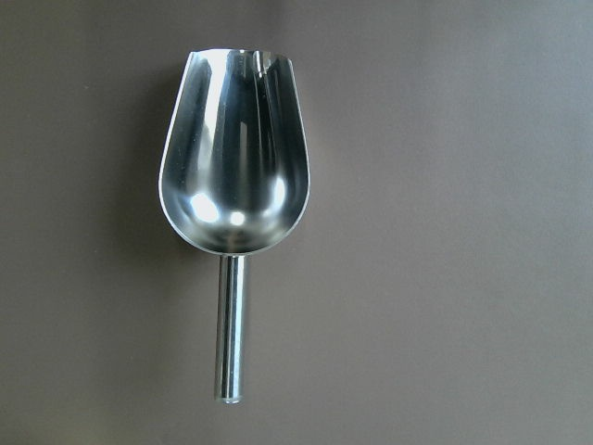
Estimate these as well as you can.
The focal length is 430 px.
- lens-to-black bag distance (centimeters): no black bag in view
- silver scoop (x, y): (234, 191)
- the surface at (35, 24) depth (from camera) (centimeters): 30.0
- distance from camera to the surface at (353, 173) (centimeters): 32.0
